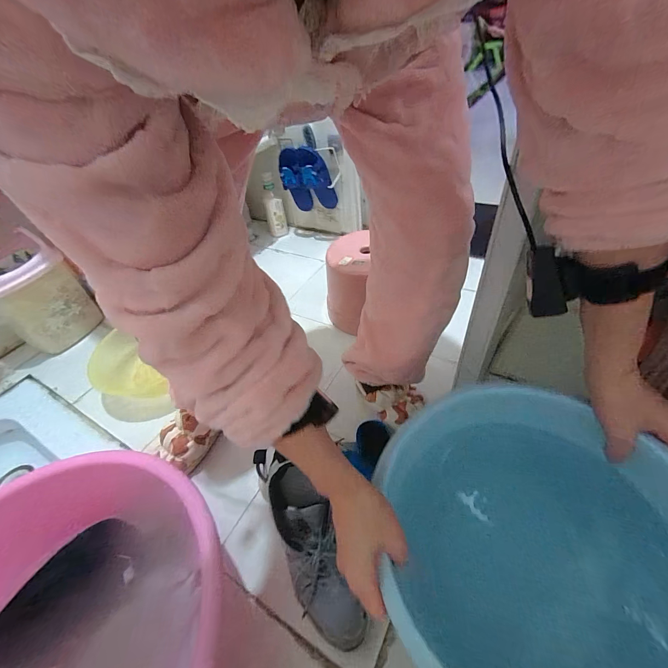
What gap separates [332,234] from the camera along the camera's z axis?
1.332m

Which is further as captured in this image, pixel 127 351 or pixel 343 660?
pixel 127 351

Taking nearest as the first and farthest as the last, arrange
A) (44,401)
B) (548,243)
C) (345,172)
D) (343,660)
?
(548,243) < (343,660) < (44,401) < (345,172)

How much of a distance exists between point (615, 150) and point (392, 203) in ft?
0.726

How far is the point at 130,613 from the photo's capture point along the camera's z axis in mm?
457

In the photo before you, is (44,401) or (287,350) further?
(44,401)

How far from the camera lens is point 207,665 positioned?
33.8cm

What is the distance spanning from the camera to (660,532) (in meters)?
0.309

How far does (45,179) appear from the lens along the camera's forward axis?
0.163m

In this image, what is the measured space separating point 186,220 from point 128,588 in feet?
1.882

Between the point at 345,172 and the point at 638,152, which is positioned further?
the point at 345,172

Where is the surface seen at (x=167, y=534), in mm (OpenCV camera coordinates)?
(-280, 337, 536)

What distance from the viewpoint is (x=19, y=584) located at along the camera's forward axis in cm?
47.6

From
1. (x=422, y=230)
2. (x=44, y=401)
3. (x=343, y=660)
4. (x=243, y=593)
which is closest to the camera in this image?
(x=422, y=230)

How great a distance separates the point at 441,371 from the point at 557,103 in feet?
2.089

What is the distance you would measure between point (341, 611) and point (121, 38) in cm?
58.7

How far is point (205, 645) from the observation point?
0.349 metres

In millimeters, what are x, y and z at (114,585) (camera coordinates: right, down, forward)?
(-328, 375, 475)

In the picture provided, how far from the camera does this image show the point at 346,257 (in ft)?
2.655

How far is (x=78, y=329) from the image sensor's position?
40.17 inches

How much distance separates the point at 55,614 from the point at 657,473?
2.510 ft

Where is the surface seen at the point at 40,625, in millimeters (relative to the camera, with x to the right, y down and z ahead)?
(-404, 401, 438)

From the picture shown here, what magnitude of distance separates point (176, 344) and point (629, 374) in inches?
15.73
